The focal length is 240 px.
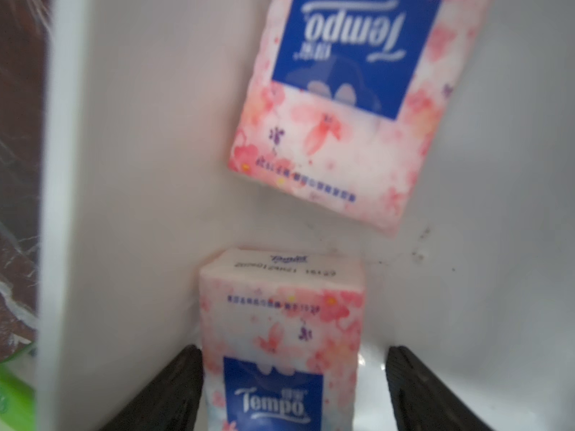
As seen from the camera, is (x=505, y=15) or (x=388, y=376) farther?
(x=388, y=376)

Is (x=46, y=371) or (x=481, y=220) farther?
(x=481, y=220)

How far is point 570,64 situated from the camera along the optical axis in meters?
0.070

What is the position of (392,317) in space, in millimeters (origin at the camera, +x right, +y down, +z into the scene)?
(42, 38, 95)

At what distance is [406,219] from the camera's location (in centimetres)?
8.7

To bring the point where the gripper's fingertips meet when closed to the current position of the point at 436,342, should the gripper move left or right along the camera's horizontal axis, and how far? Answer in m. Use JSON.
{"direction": "right", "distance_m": 0.055}

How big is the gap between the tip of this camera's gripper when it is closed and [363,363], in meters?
0.031

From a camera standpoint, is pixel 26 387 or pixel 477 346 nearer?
pixel 477 346

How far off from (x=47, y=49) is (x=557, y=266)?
21.7 centimetres

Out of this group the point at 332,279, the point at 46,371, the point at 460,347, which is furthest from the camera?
the point at 460,347

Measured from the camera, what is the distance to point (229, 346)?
78mm

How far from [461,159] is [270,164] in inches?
2.57

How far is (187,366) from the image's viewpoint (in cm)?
8.3

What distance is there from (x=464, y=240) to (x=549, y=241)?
26 millimetres

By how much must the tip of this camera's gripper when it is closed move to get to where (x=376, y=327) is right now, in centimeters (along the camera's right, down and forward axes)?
(3.3, -0.9, 0.2)

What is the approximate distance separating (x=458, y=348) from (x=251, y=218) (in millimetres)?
94

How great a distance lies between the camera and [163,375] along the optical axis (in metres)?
0.077

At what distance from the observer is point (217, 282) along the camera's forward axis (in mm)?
76

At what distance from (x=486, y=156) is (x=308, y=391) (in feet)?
0.299

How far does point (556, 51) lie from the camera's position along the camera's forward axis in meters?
0.070

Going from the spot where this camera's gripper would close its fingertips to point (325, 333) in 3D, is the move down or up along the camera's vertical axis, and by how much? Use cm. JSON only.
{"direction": "up", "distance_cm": 1.9}

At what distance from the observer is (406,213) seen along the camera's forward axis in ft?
0.284

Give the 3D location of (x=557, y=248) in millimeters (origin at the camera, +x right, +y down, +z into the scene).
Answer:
(91, 10, 79)

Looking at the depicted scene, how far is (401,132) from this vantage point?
0.056m

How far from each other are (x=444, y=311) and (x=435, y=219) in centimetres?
3.4

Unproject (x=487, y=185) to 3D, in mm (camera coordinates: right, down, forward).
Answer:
(68, -9, 80)

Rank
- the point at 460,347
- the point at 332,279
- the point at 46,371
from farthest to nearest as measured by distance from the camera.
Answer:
the point at 460,347
the point at 332,279
the point at 46,371
